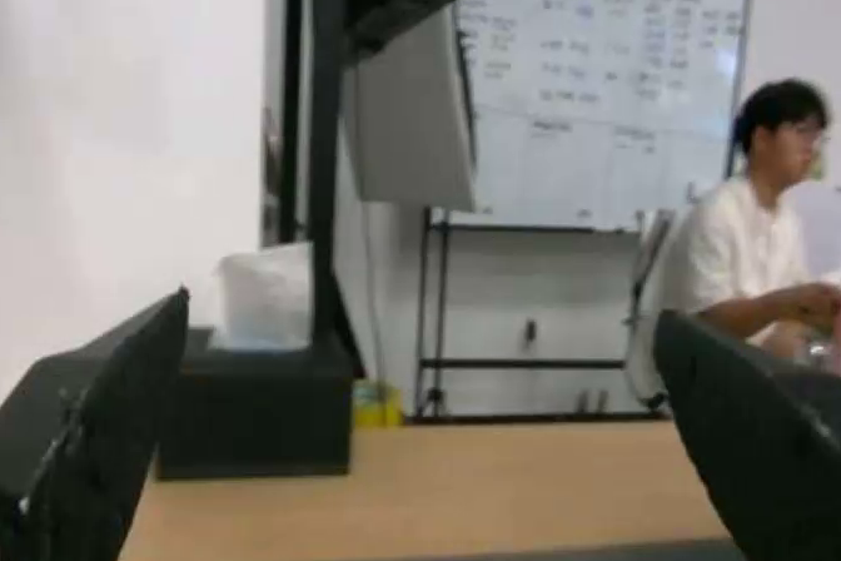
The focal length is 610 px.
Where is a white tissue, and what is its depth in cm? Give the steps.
Location: (267, 284)
Opposite edges: (222, 296), (312, 296)
Apparent size = 312 - 222 = 90 px
True size ≈ 9.2 cm
Depth = focal length × true size / apparent size = 610 × 9.2 / 90 = 62.4 cm
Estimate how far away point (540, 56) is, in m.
2.824
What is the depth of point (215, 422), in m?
0.617
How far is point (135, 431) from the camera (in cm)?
10.6
